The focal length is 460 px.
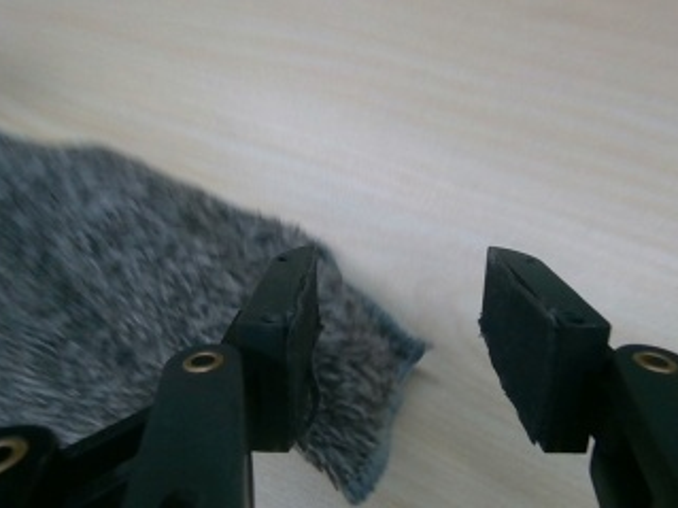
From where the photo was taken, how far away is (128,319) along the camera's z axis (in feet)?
0.633

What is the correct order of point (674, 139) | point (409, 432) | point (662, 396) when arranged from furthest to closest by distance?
point (674, 139) → point (409, 432) → point (662, 396)

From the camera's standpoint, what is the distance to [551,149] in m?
0.196

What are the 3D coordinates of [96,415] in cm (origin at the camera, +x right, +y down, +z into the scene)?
(-9.1, 6.1, 17.8)

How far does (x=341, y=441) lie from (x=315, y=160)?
0.120m

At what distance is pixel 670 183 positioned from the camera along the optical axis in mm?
181

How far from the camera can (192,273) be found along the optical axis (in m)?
0.198

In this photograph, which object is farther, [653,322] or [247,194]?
[247,194]

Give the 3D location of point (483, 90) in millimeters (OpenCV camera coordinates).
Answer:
(69, -78, 215)

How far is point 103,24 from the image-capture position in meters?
0.279

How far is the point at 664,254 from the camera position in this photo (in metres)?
0.169

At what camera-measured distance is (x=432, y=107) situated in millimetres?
215

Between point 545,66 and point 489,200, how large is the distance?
0.264ft

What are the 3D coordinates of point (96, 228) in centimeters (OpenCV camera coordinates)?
(-10.9, -1.2, 21.4)

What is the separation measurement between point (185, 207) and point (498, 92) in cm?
15.4

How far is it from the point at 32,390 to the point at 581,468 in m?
0.203

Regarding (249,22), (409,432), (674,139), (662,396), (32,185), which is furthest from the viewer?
(249,22)

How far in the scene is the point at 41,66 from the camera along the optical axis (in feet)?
0.888

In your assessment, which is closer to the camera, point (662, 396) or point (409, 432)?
point (662, 396)

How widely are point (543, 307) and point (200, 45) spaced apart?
0.246 meters

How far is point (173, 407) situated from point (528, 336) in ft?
0.190

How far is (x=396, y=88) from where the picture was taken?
0.224 m

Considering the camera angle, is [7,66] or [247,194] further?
[7,66]
